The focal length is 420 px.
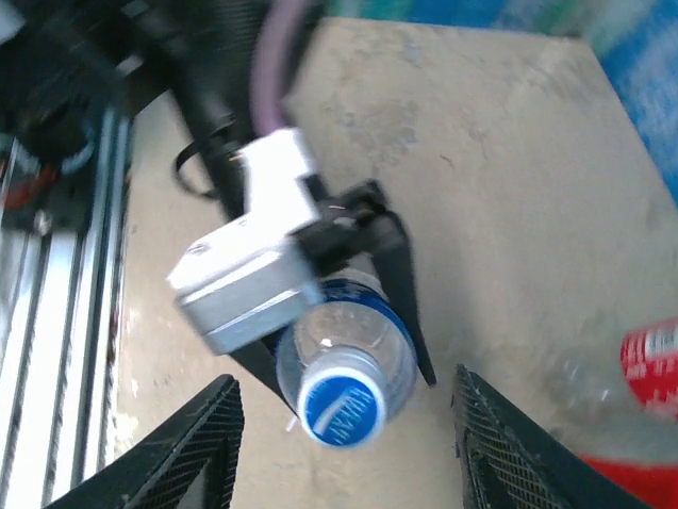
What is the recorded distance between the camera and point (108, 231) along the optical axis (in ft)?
1.338

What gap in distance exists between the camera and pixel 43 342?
13.97 inches

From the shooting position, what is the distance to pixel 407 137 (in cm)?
53.2

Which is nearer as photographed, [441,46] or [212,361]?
[212,361]

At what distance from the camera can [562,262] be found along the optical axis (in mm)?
498

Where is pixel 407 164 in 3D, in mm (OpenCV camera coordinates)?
(84, -111, 514)

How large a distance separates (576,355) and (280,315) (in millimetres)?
430

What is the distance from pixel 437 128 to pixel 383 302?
0.424m

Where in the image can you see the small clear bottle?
(366,340)

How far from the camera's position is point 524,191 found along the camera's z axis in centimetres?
53.3

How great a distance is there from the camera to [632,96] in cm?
65.4

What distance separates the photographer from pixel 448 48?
2.054 feet

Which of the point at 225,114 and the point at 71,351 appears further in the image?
the point at 71,351

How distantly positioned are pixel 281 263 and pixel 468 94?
0.558 metres

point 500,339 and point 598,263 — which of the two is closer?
point 500,339

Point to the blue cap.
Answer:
[340,410]

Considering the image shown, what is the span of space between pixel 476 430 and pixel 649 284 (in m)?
0.562

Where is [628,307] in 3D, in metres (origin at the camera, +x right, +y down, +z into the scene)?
(0.343, 0.062, 0.489)

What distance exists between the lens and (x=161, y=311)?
383 mm
